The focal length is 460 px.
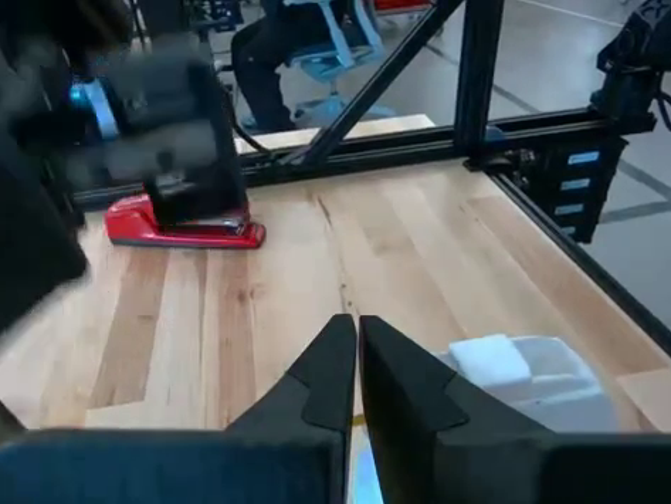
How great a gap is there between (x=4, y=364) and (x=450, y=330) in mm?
400

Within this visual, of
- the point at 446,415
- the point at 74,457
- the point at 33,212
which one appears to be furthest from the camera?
the point at 33,212

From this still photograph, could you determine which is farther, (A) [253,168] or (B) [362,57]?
(B) [362,57]

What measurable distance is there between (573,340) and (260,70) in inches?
103.19

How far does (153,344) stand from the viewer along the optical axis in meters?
0.408

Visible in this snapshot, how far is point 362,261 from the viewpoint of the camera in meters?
0.492

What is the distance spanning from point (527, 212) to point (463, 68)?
0.206 m

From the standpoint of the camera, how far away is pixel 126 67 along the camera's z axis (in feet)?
0.438

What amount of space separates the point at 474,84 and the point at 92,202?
53.4 centimetres

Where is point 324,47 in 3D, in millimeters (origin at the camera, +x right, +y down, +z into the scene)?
(-68, -1178, 2652)

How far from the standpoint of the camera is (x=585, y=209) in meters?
0.755

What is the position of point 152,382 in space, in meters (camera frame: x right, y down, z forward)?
(-0.153, 0.109, 0.374)

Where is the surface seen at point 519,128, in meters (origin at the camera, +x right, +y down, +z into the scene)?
(0.277, -0.186, 0.704)

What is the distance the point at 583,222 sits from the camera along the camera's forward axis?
2.516 ft

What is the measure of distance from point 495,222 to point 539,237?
5.1 cm

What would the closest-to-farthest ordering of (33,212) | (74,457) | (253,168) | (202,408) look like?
1. (74,457)
2. (33,212)
3. (202,408)
4. (253,168)

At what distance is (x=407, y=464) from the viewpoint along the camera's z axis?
0.228 feet

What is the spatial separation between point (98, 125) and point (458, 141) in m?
0.591

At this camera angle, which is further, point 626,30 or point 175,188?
point 626,30

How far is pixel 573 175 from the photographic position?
0.717 metres

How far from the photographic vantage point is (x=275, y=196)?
0.620 m

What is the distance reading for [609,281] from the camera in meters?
0.447

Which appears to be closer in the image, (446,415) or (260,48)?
(446,415)
